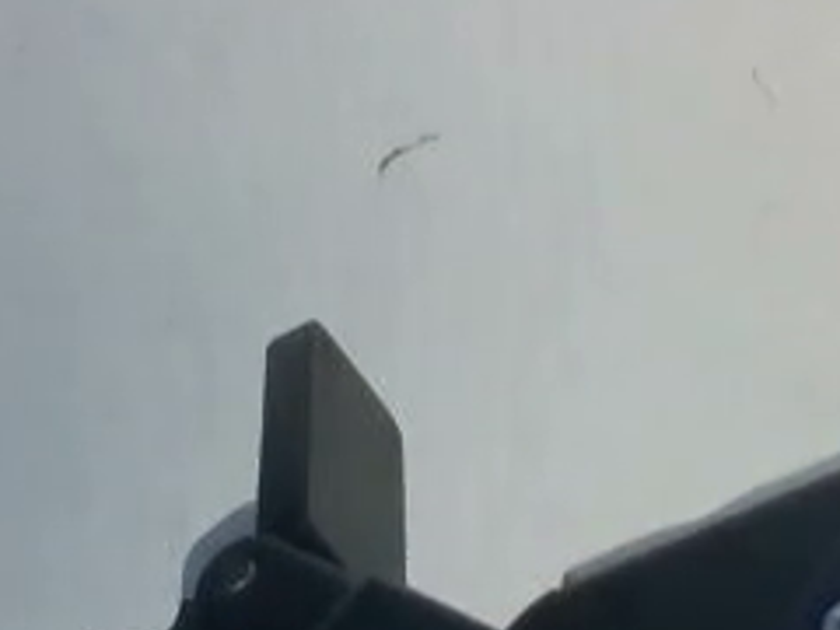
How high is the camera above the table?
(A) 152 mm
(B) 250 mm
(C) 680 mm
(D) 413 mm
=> D
